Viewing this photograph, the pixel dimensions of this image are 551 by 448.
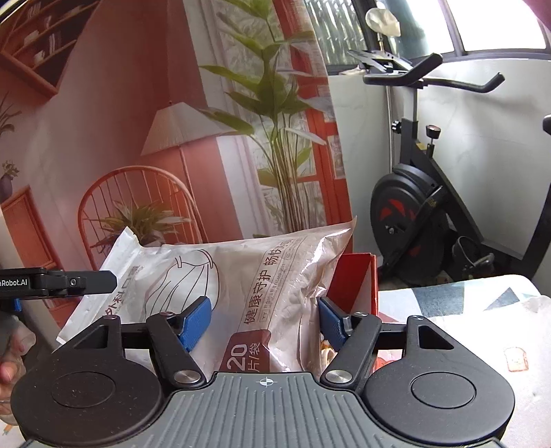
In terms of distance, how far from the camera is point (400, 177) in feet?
2.846

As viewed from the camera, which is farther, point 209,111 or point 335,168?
point 335,168

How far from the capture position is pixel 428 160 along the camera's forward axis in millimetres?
708

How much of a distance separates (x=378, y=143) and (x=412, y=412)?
4.405ft

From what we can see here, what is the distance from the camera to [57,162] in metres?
0.590

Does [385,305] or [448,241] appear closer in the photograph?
[385,305]

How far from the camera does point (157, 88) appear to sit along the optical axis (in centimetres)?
60.1

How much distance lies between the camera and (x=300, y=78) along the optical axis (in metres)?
0.675

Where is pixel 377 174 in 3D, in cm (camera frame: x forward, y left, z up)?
(119.5, -58.0, 34.1)

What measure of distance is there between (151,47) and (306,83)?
492mm

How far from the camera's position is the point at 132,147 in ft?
2.127

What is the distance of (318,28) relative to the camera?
109.6cm

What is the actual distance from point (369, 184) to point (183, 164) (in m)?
0.919

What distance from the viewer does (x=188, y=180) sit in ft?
2.383

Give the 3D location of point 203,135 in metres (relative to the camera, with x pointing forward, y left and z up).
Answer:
(0.687, 0.173, 0.304)

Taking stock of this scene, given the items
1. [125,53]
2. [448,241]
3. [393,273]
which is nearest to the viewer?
[125,53]

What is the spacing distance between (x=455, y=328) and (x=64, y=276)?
462 millimetres
